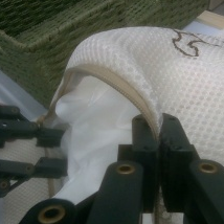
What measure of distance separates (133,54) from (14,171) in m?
0.132

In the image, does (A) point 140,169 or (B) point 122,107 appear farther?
(B) point 122,107

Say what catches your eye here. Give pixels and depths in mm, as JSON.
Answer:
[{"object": "garment", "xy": [94, 127], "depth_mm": 176}]

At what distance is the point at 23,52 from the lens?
0.841 feet

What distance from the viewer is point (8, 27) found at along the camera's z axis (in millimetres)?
465

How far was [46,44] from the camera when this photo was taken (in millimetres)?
255

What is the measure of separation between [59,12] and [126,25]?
0.260 metres

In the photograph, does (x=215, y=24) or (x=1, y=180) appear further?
(x=215, y=24)

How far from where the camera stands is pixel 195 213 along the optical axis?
70 millimetres

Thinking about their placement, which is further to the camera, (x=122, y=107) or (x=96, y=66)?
(x=122, y=107)

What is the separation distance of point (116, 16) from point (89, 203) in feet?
0.927

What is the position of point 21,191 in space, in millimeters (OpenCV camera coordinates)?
(-95, 85, 249)

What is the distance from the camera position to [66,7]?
526 mm

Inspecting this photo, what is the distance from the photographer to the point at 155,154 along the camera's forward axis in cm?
8.0

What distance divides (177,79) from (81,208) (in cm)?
13.5

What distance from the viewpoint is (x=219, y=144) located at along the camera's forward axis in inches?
5.87

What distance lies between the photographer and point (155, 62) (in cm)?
17.6

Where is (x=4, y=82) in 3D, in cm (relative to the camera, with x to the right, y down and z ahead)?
(-18.3, -5.1, 40.8)
